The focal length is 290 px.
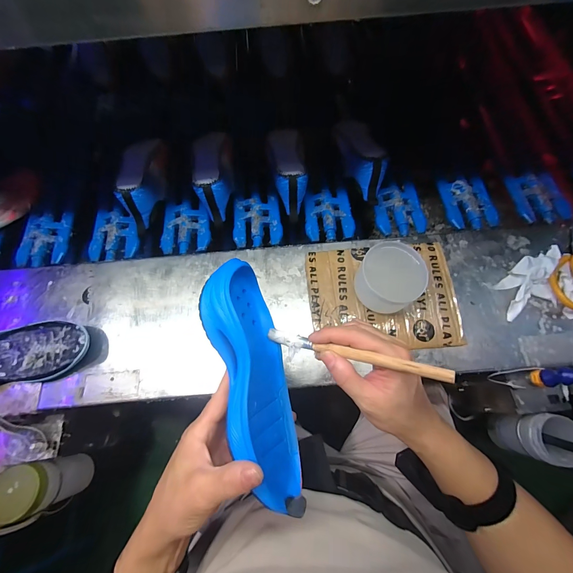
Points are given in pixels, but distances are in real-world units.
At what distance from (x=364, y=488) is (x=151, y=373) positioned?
1.122 ft

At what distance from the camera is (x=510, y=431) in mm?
518

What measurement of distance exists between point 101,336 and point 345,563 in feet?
1.461

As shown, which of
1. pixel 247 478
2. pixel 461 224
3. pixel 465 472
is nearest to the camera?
pixel 247 478

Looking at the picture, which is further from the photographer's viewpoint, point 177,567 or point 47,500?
point 47,500

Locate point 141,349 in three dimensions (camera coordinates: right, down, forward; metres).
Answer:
(-0.232, 0.101, 0.466)

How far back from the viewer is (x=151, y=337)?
0.470 metres

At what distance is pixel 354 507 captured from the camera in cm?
32.4

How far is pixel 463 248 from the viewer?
20.35 inches

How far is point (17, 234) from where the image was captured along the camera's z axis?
0.605 metres

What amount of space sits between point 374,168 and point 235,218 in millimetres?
280

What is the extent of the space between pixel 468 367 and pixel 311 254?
304 mm

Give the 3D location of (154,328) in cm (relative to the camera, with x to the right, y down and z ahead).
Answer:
(-21.5, 6.9, 47.4)

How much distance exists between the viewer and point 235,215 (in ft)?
1.943

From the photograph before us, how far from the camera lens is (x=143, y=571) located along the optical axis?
26.4 centimetres

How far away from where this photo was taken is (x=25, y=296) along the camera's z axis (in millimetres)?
515

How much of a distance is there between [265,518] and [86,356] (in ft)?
1.164

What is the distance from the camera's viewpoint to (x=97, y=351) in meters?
0.470

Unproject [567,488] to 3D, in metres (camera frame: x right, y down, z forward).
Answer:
(1.111, 0.799, 1.150)

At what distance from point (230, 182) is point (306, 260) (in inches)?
9.07

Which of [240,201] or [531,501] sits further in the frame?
[240,201]

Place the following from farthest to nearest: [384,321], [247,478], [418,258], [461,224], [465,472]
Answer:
[461,224]
[384,321]
[418,258]
[465,472]
[247,478]

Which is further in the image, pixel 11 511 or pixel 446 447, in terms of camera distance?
pixel 11 511
